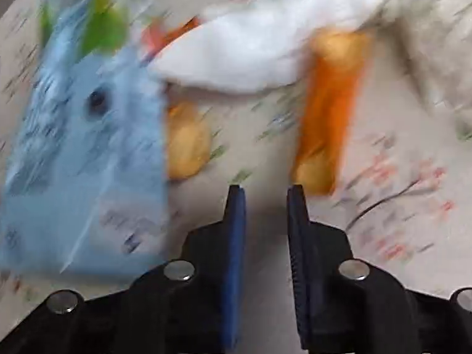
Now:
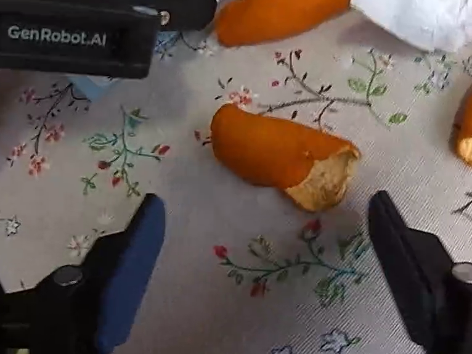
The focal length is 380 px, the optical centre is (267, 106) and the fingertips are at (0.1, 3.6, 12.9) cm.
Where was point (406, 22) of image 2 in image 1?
[220, 70]
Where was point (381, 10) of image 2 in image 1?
[190, 66]
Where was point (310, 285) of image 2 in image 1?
out of view
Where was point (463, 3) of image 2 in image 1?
[282, 30]
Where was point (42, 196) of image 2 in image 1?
out of view
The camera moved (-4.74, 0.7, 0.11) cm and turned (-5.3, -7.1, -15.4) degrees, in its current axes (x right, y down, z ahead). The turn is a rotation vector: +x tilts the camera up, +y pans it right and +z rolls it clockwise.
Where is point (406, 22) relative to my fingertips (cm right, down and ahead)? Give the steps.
Match in image 1: (220, 70)
Lens distortion: too large to triangulate
Depth by eye ~ 13.3 cm
Right of the camera ~ 5.2 cm
Down from the camera ~ -3.1 cm
Offset = (right, down, depth) - fingertips = (5.2, -3.1, 13.3) - (0.1, 3.6, 12.9) = (5.1, -6.7, 0.4) cm
Is that point where the fingertips would close? no
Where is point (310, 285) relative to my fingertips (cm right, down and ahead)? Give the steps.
Match in image 1: out of view, so can't triangulate
Depth by eye ~ 11.5 cm
Right of the camera ~ 1.4 cm
Down from the camera ~ 5.9 cm
Offset = (right, down, depth) - fingertips = (1.4, 5.9, 11.5) - (0.1, 3.6, 12.9) = (1.3, 2.3, -1.4) cm
Is that point where the fingertips would close? no
